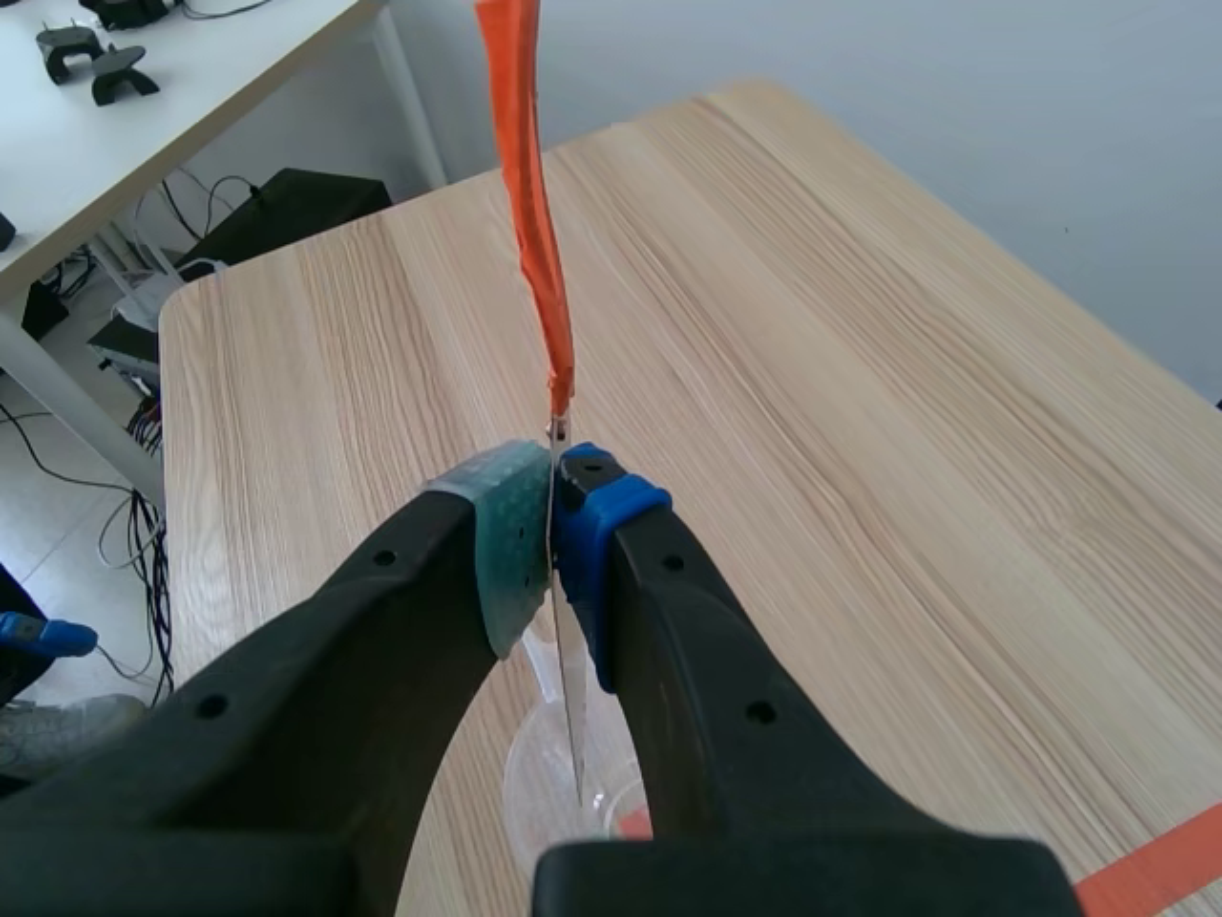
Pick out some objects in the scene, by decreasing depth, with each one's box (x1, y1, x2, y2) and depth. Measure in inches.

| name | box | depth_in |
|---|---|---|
| black plastic part | [36, 25, 103, 84] | 38.6 |
| black plastic part | [92, 46, 160, 107] | 35.7 |
| white desk | [0, 0, 445, 504] | 32.6 |
| clear plastic cup | [502, 621, 651, 877] | 10.8 |

